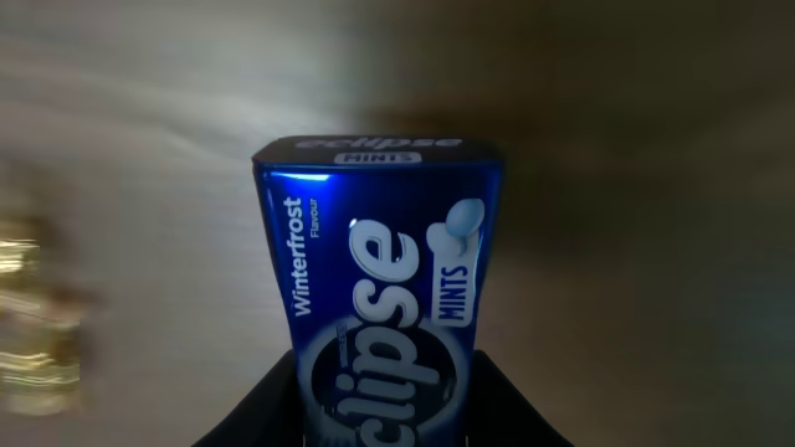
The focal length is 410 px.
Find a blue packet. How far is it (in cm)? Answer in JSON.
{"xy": [379, 203], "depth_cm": 6.1}
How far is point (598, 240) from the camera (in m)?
0.149
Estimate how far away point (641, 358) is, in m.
0.168
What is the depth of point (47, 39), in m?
0.123
